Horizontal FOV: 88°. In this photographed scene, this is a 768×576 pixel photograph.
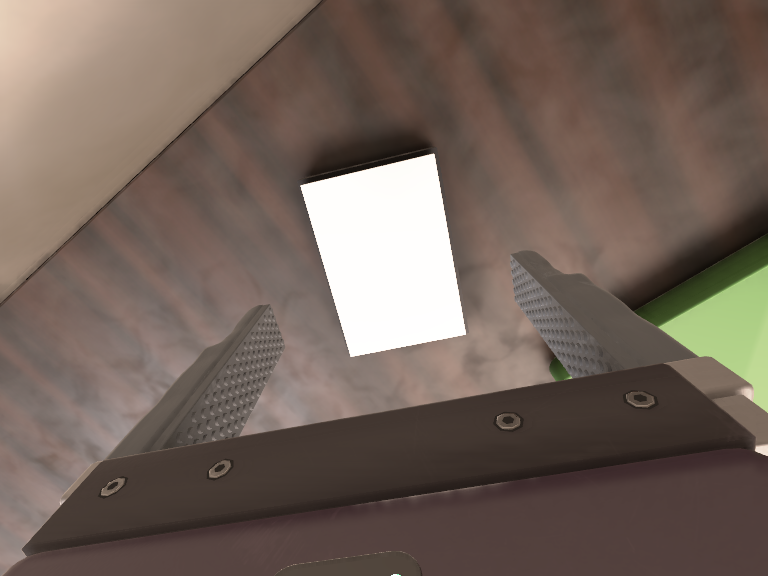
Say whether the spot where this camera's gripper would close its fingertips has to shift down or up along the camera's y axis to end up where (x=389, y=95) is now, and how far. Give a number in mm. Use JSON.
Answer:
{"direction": "up", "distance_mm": 128}

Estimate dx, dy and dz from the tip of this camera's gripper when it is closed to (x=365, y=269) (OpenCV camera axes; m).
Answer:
(-0.016, -0.019, 0.080)

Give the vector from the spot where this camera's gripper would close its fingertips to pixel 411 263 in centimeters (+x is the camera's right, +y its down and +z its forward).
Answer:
(1.4, -2.3, 7.8)

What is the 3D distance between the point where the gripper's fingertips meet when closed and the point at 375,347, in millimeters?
107

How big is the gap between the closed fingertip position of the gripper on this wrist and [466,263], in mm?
120

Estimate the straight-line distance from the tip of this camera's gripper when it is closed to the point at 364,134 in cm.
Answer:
13.1

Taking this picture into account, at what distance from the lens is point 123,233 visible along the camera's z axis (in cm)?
28.5

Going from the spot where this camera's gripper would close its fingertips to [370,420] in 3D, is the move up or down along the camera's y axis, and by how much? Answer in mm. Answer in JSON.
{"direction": "down", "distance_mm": 18}

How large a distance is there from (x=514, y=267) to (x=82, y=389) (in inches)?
14.14

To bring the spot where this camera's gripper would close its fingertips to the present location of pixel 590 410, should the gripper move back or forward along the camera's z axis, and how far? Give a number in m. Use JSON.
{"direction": "back", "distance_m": 0.122}

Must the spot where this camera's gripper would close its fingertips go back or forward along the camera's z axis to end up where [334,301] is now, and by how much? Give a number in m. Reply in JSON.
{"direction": "forward", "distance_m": 0.089}

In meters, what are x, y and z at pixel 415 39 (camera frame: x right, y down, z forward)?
(0.019, -0.150, 0.240)

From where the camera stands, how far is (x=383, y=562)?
4.7 cm

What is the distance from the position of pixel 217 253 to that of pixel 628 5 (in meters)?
0.30

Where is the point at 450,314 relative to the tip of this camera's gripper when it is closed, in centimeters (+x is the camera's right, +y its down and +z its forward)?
(4.2, 1.1, 9.1)

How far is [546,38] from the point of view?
239 mm

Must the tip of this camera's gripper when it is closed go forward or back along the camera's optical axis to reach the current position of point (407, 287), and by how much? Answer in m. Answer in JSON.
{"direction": "forward", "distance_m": 0.084}

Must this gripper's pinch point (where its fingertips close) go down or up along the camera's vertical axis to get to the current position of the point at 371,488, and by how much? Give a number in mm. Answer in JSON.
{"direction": "down", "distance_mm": 23}

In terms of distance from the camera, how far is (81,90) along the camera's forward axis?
1.801ft

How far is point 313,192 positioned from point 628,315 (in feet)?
0.63
